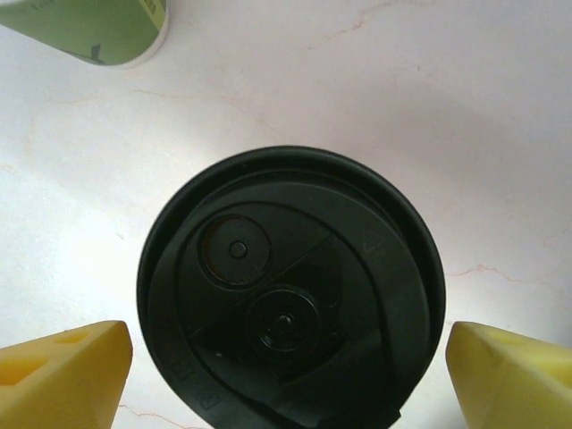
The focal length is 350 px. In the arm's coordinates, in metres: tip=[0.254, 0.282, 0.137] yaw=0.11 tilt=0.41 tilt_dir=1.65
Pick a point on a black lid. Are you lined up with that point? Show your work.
Black lid: pixel (290, 281)
Going straight down, the gripper lands at: (289, 340)
Gap right in the picture ≈ 0.000 m
Gap up in the picture ≈ 0.017 m
Picture right, in the arm's axes = (cos(yaw), sin(yaw)) = (cos(0.11), sin(0.11)) = (0.994, 0.110)
Picture up, in the arm's axes = (-sin(yaw), cos(yaw)) = (-0.110, 0.994)
Move = gap right · picture right + gap up · picture up = 0.000 · (0.994, 0.110) + 0.017 · (-0.110, 0.994) = (-0.002, 0.017) m
Goal = tip + move = (0.254, 0.282) + (-0.002, 0.017) = (0.252, 0.299) m
Distance to move = √((-0.002)² + 0.017²) = 0.017 m
Lined up (within 0.02 m)? 0.017 < 0.02, so yes
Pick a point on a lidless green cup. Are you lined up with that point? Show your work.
Lidless green cup: pixel (100, 31)
Going straight down, the gripper lands at: (289, 340)
Gap right in the picture ≈ -0.082 m
Gap up in the picture ≈ 0.110 m
Picture right, in the arm's axes = (cos(yaw), sin(yaw)) = (cos(0.11), sin(0.11)) = (0.994, 0.110)
Picture up, in the arm's axes = (-sin(yaw), cos(yaw)) = (-0.110, 0.994)
Move = gap right · picture right + gap up · picture up = -0.082 · (0.994, 0.110) + 0.110 · (-0.110, 0.994) = (-0.094, 0.100) m
Goal = tip + move = (0.254, 0.282) + (-0.094, 0.100) = (0.160, 0.382) m
Distance to move = √((-0.094)² + 0.100²) = 0.137 m
Lined up (within 0.02 m)? 0.137 ≥ 0.02, so no
